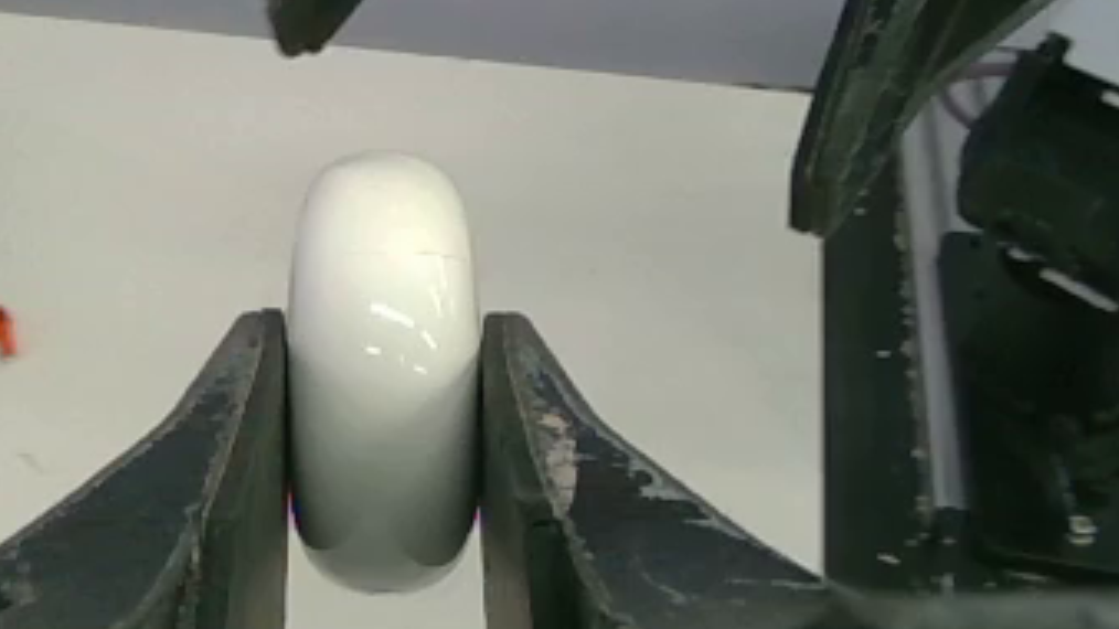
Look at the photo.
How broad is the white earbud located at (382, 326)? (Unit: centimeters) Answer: Probably around 1.8 cm.
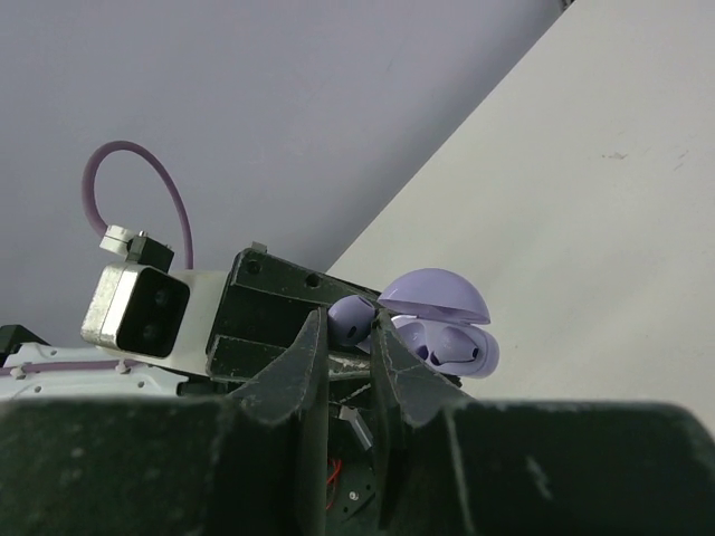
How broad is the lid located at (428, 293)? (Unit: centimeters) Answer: Probably around 1.9 cm.
